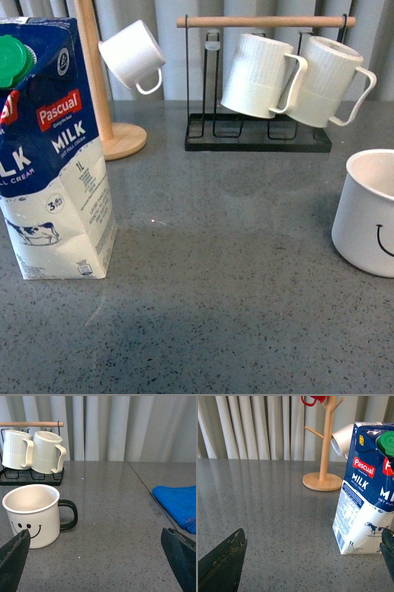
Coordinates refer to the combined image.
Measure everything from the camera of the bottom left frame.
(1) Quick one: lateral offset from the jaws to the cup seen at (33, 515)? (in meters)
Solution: left by 0.075 m
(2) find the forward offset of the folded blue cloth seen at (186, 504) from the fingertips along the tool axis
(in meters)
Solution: 0.243 m
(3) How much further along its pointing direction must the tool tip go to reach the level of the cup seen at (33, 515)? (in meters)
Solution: 0.122 m
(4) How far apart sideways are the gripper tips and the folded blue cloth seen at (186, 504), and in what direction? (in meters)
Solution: right by 0.245 m
